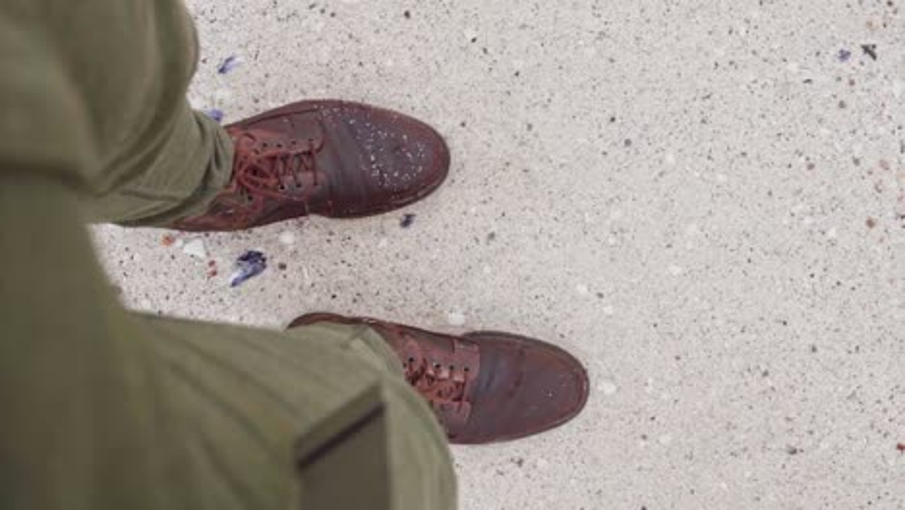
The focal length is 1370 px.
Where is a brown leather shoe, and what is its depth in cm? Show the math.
Location: (484, 379)
Edges: (291, 325), (581, 410)
Apparent size = √((581 − 291)² + (410 − 325)²) = 302 px
Actual size ≈ 28.5 cm
Distance from the camera = focal length × actual size ÷ apparent size = 1370 × 28.5 ÷ 302 = 129.3 cm
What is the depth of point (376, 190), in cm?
129.1
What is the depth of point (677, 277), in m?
1.298
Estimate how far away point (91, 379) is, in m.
0.735
